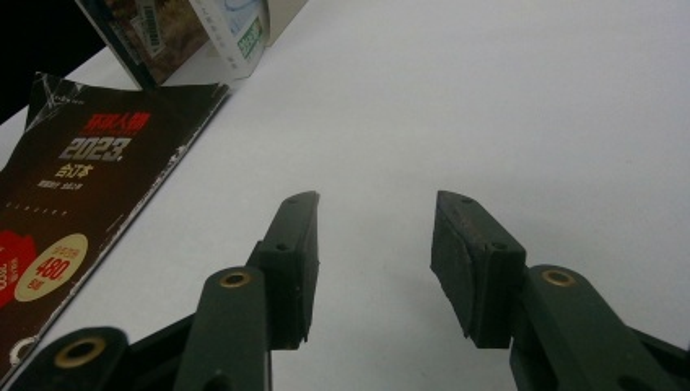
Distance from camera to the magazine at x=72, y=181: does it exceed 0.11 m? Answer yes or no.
yes

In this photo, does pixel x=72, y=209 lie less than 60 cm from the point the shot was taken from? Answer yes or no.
yes

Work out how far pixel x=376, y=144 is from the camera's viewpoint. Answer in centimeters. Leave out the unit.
19.0

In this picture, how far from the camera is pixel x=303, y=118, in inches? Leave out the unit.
8.9

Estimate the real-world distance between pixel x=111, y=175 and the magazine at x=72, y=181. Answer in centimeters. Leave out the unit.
3.9

